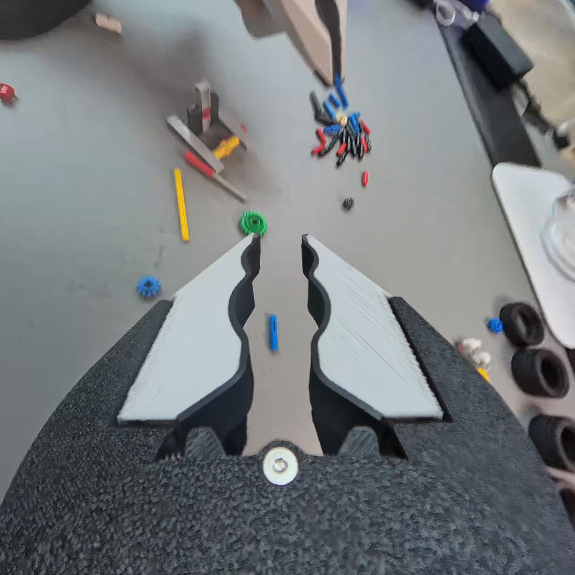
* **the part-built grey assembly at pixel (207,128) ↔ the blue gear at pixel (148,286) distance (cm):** 13.1
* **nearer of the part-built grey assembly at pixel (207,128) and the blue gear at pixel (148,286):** blue gear
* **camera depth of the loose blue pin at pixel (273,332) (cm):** 21.2
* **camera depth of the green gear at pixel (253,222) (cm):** 22.7
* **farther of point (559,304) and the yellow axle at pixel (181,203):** point (559,304)
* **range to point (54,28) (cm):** 21.2
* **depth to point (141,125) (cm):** 21.9
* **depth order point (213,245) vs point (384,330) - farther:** point (213,245)
